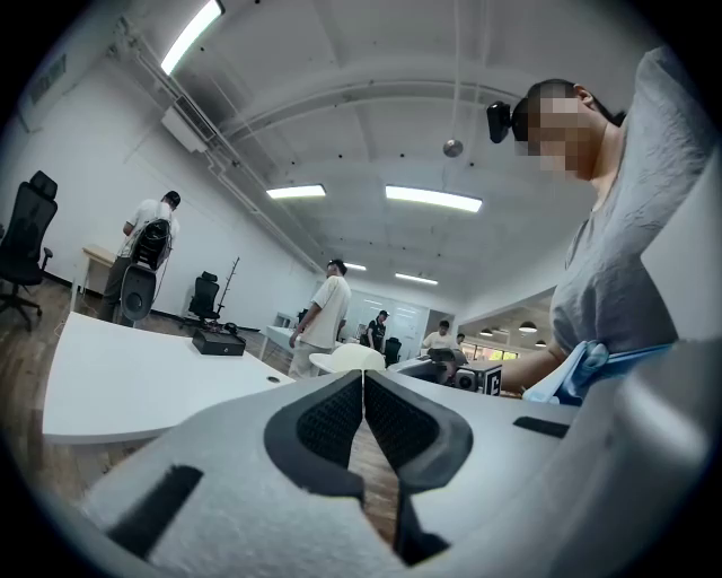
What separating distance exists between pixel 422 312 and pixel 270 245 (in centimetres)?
480.6

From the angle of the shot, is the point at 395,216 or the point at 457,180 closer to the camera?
the point at 457,180

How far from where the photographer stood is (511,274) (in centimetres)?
261.9

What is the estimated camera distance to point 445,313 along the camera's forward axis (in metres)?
4.965

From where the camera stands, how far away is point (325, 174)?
279.5cm

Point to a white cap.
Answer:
[353, 358]

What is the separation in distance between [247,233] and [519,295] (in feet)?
18.460

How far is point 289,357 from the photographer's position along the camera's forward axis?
3.261 metres

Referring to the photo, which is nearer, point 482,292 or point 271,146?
point 271,146

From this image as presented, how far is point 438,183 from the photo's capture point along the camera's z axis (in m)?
2.329

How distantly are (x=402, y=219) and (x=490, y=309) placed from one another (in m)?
2.773

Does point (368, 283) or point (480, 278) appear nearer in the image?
point (480, 278)

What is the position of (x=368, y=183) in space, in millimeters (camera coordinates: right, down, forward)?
(126, -1872, 2790)

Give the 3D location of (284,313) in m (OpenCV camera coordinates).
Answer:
(-2.475, 0.840, 5.220)

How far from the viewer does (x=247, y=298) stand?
3.792 meters

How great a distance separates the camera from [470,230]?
10.101 ft

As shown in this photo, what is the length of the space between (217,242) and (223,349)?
11.086 ft

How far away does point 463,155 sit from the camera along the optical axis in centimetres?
170.4
